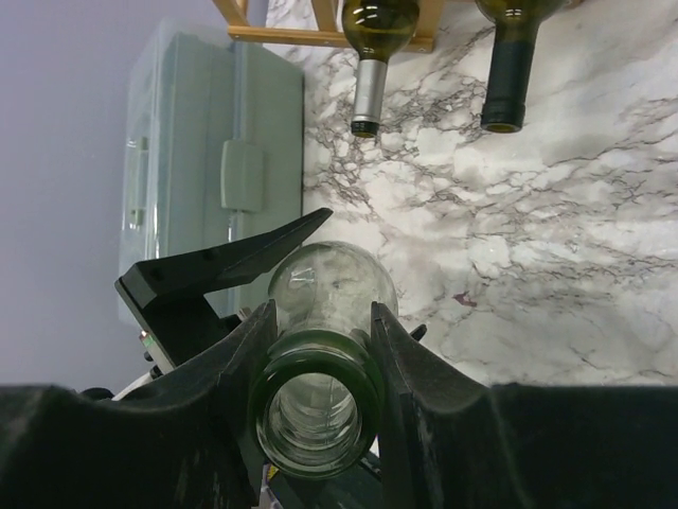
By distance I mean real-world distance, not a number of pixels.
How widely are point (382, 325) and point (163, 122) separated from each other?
507 millimetres

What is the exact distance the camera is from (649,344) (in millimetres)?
287

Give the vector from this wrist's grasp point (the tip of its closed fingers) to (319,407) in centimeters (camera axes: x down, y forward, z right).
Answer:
(2.8, -1.8, -0.1)

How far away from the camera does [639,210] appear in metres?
0.296

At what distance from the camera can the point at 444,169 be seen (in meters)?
0.432

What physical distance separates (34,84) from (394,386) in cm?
76.6

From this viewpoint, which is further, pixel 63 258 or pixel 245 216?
pixel 63 258

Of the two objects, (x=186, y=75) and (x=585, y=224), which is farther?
(x=186, y=75)

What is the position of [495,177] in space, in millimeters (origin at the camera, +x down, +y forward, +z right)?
(-74, 386, 142)

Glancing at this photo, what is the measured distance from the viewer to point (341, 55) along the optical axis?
57.9 centimetres

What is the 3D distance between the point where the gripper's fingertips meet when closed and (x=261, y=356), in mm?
42

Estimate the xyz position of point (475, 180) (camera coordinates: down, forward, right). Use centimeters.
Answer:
(-7.4, 40.3, 12.9)

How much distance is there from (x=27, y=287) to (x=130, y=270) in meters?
0.593

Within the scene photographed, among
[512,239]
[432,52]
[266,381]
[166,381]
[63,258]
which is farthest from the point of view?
[63,258]

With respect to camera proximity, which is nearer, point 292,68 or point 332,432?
point 332,432

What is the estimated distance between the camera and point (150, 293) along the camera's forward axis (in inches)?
7.71

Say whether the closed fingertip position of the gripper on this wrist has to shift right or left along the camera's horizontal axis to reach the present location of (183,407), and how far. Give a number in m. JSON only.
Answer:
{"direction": "left", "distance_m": 0.018}

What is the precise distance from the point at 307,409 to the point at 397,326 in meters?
0.042

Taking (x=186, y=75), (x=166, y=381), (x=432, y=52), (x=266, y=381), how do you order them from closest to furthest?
(x=166, y=381) < (x=266, y=381) < (x=432, y=52) < (x=186, y=75)

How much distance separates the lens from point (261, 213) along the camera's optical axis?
566 millimetres

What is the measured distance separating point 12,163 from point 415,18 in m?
0.608

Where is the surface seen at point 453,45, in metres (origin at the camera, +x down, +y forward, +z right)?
(-0.222, 0.431, 0.117)

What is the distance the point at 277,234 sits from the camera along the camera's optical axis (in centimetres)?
24.6

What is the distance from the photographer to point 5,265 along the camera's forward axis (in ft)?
2.040

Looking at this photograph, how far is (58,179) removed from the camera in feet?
2.122

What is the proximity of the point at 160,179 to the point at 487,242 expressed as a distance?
1.284ft

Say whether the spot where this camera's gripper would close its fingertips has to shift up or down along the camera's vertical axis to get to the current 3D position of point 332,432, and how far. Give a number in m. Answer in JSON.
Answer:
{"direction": "down", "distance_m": 0.033}
